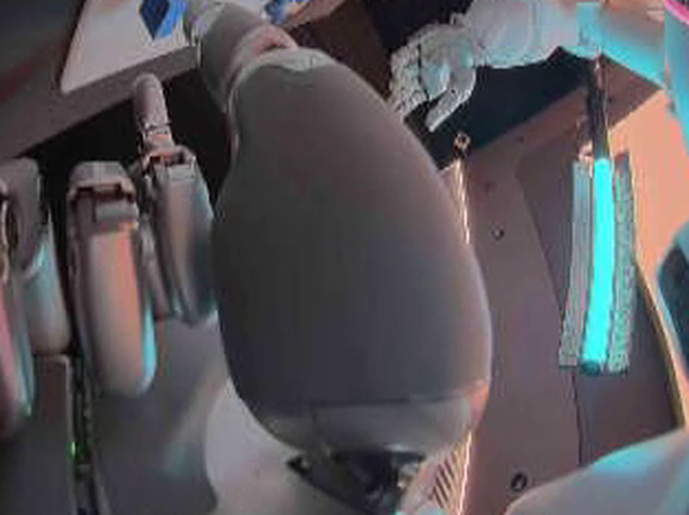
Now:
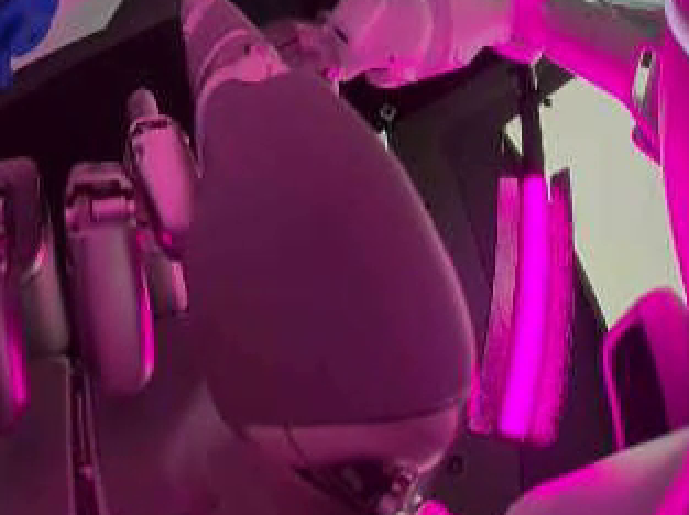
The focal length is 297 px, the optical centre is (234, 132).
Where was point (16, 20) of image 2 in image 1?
out of view
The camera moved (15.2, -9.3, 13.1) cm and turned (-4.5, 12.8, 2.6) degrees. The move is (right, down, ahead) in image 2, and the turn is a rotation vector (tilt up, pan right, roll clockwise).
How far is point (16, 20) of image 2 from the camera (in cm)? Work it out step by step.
In image 1: out of view, so can't triangulate
Depth by eye: about 16.3 cm
